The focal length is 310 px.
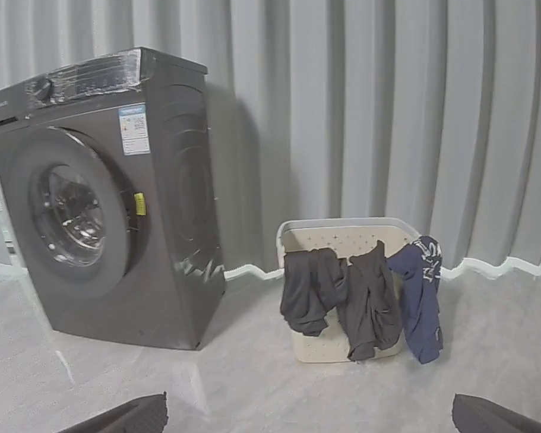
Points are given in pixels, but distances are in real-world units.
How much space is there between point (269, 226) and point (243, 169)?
24.9cm

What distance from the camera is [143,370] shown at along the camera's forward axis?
82.2 centimetres

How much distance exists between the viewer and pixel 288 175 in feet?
4.048

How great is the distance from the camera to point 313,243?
938 mm

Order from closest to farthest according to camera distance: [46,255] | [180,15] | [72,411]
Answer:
[72,411] → [46,255] → [180,15]

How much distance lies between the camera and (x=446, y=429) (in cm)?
54.7

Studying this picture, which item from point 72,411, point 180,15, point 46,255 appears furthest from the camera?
point 180,15

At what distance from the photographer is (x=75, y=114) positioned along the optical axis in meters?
0.679

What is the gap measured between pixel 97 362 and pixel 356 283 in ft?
2.724

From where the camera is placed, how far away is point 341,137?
3.750ft

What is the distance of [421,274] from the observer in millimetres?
650

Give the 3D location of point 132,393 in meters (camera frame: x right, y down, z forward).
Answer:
(-0.392, 0.476, 0.741)

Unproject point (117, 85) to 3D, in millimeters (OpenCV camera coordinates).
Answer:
(-342, -292, 637)

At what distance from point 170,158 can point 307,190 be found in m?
0.595

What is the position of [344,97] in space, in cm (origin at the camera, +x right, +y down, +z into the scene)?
(26.6, -44.8, 109.9)

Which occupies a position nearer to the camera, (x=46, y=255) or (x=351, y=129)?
(x=46, y=255)

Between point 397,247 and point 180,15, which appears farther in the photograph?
point 180,15

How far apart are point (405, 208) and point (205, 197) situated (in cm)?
76.2

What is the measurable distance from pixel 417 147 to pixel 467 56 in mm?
403

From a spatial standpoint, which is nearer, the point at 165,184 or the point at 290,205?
the point at 165,184

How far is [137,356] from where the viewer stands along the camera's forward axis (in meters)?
0.882

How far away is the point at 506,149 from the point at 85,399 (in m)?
1.697

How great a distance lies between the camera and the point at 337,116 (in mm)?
1103
